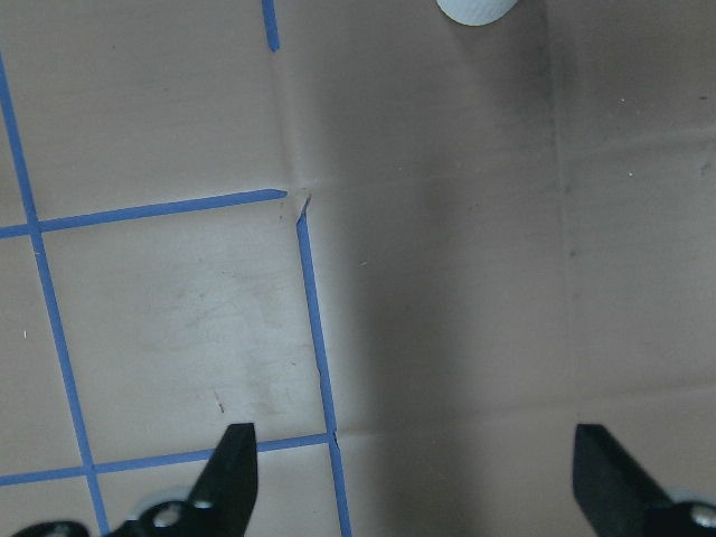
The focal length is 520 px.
Estimate how far point x=140, y=465 lies from point x=665, y=109 in the physical scene. In cm, please. -> 58.5 centimetres.
Need depth of point x=665, y=81 from the camera. In cm, please. -> 45.7 centimetres.
depth from camera for point x=307, y=219
In cm, please. -> 46.8 centimetres.
Given 40 centimetres, is point x=697, y=358 nearer the camera than that? -> No.
